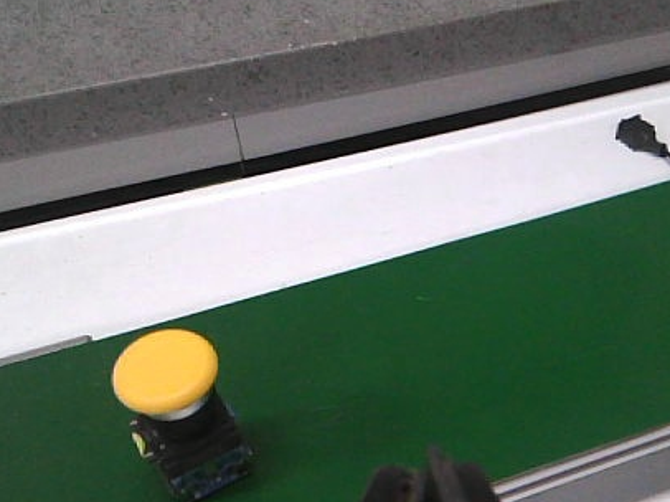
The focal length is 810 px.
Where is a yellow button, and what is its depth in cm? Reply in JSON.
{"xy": [164, 374], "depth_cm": 30.4}
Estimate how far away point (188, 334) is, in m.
0.32
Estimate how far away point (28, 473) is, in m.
0.36
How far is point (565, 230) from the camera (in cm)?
45.2
